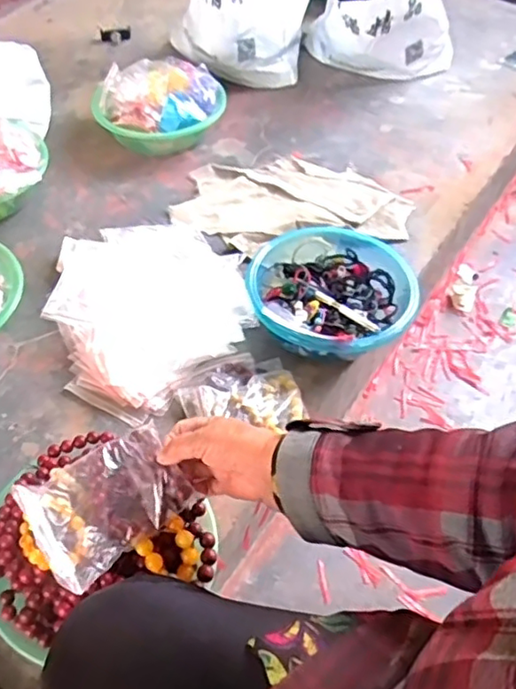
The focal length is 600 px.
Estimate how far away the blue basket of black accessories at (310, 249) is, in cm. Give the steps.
Edge pixels: (247, 292), (420, 292)
Physical size ≈ 24.0 cm
Size in the image = 420 - 247 = 173 px
Depth = focal length · physical size / size in the image = 600 · 24.0 / 173 = 83.2 cm
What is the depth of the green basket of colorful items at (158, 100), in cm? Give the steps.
Edge pixels: (91, 106), (226, 106)
Physical size ≈ 25.1 cm
Size in the image = 226 - 91 = 135 px
Depth = focal length · physical size / size in the image = 600 · 25.1 / 135 = 111.6 cm
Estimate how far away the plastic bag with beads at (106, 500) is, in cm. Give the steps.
Edge pixels: (45, 560), (180, 468)
Physical size ≈ 15.6 cm
Size in the image = √((180 - 45)² + (560 - 468)²) = 163 px
Depth = focal length · physical size / size in the image = 600 · 15.6 / 163 = 57.4 cm
